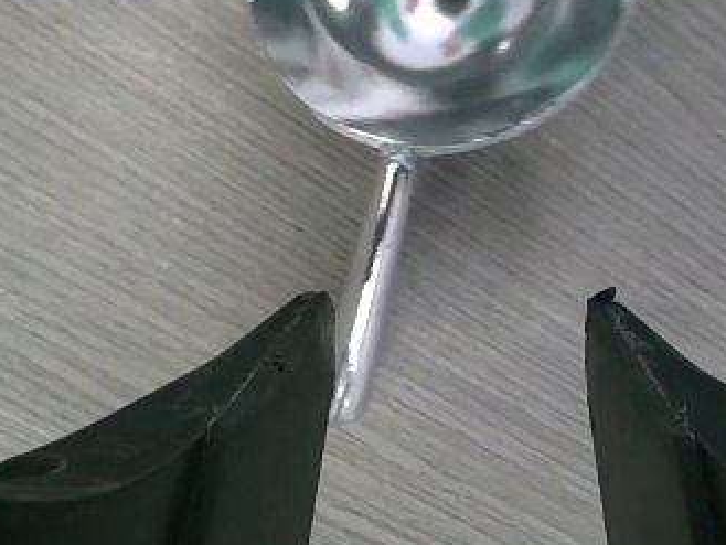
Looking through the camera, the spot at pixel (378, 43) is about 126mm away.
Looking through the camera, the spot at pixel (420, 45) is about 126mm away.
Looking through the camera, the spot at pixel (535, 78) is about 132mm away.
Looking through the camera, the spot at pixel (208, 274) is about 183mm away.
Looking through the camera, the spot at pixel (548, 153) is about 173mm away.
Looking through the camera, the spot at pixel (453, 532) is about 212mm away.
